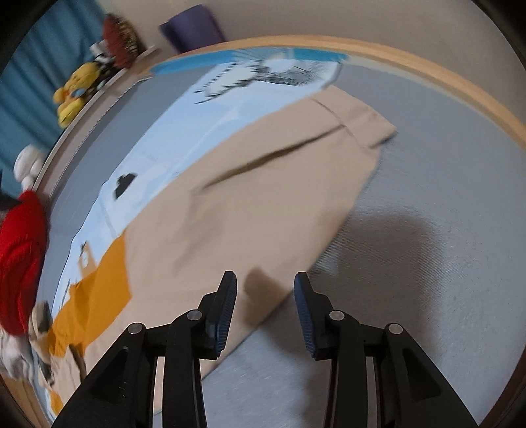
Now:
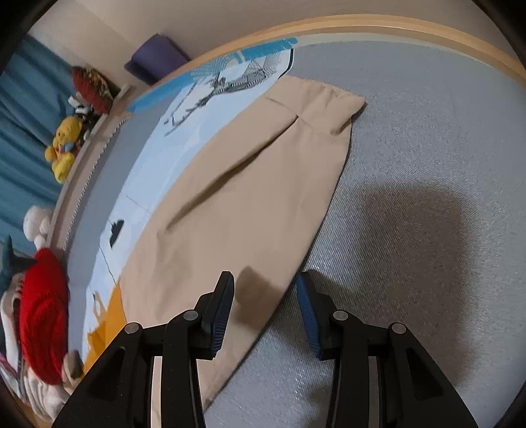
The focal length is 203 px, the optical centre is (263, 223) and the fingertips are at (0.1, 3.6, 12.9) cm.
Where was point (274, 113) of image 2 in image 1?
[322, 115]
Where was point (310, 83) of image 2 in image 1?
[357, 101]
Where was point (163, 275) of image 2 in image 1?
[191, 231]
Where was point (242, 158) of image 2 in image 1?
[289, 145]
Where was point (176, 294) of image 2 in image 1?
[201, 253]
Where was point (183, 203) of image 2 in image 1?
[225, 169]
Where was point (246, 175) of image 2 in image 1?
[288, 160]
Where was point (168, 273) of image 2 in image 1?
[196, 229]
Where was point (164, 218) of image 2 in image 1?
[197, 179]
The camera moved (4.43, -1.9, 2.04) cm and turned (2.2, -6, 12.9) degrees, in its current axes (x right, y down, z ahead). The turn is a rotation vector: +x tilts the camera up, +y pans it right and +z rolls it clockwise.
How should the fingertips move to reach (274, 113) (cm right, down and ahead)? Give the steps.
In image 1: (322, 115)
Lens distortion: noticeable, but triangulation still works here
Without the rotation = (322, 115) rotated by (-2.2, 6, -12.9) degrees = (319, 109)
Parallax in x = 319 − 274 = 45 px
Pixels from centre = 319 − 263 = 56 px
Depth = (focal length × move right − pixels from centre × move ahead) ÷ parallax = (203 × 4.43 − 56 × 2.04) ÷ 45 = (899.29 − 114.24) ÷ 45 = 785.05 ÷ 45 = 17.4 cm
Right of the camera ≈ 1.0 cm
Down from the camera ≈ -10.5 cm
From the fingertips = (right, down, depth) − fingertips = (1.0, -10.5, 17.4) − (0.1, 3.6, 12.9) = (0.9, -14.1, 4.5) cm
Would the fingertips close on that exact spot? no
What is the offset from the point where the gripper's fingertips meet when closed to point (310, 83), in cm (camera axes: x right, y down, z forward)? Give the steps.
In image 1: (357, 101)
Lens distortion: too large to triangulate
Depth ≈ 15.6 cm
Right of the camera ≈ 4.4 cm
Down from the camera ≈ -13.2 cm
From the fingertips = (right, down, depth) − fingertips = (4.4, -13.2, 15.6) − (0.1, 3.6, 12.9) = (4.3, -16.8, 2.7) cm
Would the fingertips close on that exact spot? no
